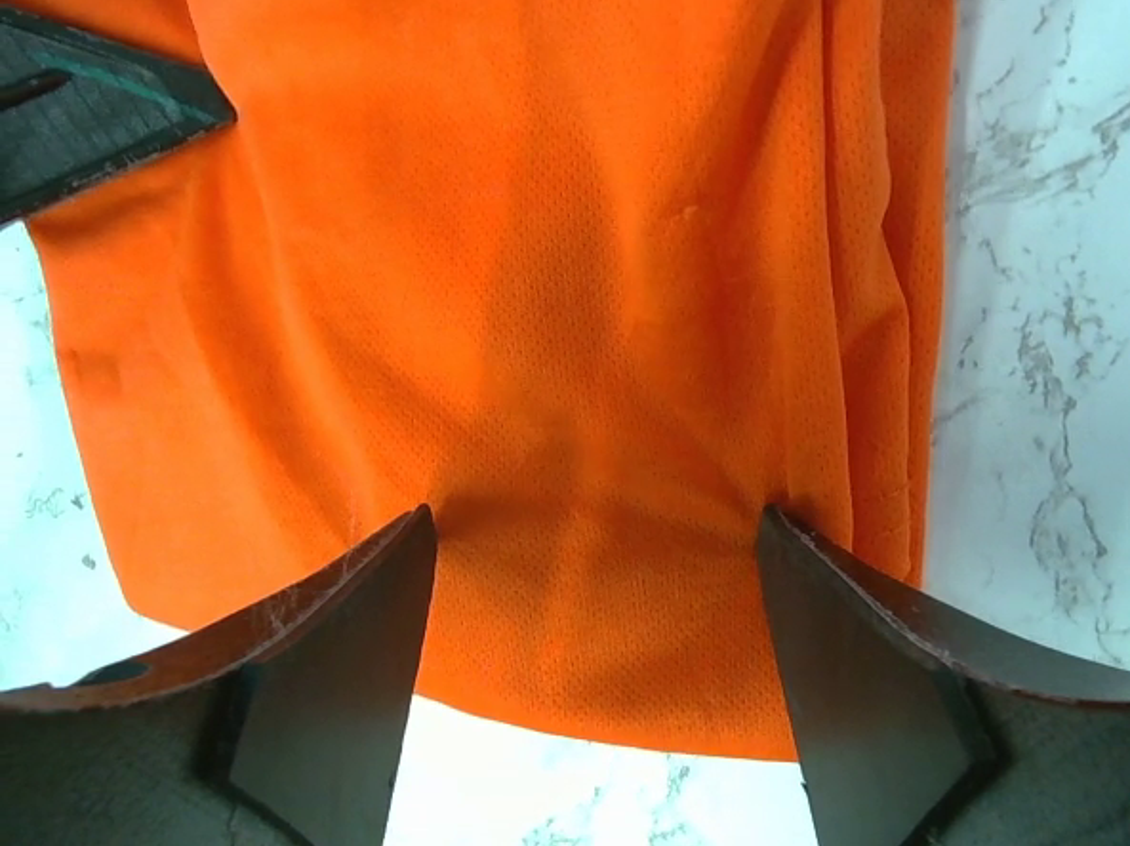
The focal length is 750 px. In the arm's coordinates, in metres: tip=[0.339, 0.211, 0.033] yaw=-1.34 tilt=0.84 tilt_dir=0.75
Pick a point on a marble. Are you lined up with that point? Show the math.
Marble: pixel (1077, 406)
Where the gripper would land if it went straight down: (598, 531)
Gap right in the image ≈ 0.082 m
Gap up in the image ≈ 0.028 m
Image right, in the arm's axes = (cos(yaw), sin(yaw)) = (cos(-1.34), sin(-1.34)) = (0.229, -0.973)
Image up, in the arm's axes = (-sin(yaw), cos(yaw)) = (0.973, 0.229)
Move = gap right × image right + gap up × image up = 0.082 × (0.229, -0.973) + 0.028 × (0.973, 0.229) = (0.046, -0.073) m
Goal = tip + move = (0.339, 0.211) + (0.046, -0.073) = (0.385, 0.138) m
Distance to move = √(0.046² + (-0.073)²) = 0.086 m
Lined up (within 0.02 m)? 0.086 ≥ 0.02, so no
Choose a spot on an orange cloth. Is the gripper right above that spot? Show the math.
Orange cloth: pixel (557, 256)
Where the gripper would land if it went straight down: (598, 531)
Gap right in the image ≈ -0.007 m
Gap up in the image ≈ 0.054 m
Image right, in the arm's axes = (cos(yaw), sin(yaw)) = (cos(-1.34), sin(-1.34)) = (0.229, -0.973)
Image up, in the arm's axes = (-sin(yaw), cos(yaw)) = (0.973, 0.229)
Move = gap right × image right + gap up × image up = -0.007 × (0.229, -0.973) + 0.054 × (0.973, 0.229) = (0.051, 0.019) m
Goal = tip + move = (0.339, 0.211) + (0.051, 0.019) = (0.390, 0.230) m
Distance to move = √(0.051² + 0.019²) = 0.054 m
Lined up (within 0.02 m)? 0.054 ≥ 0.02, so no
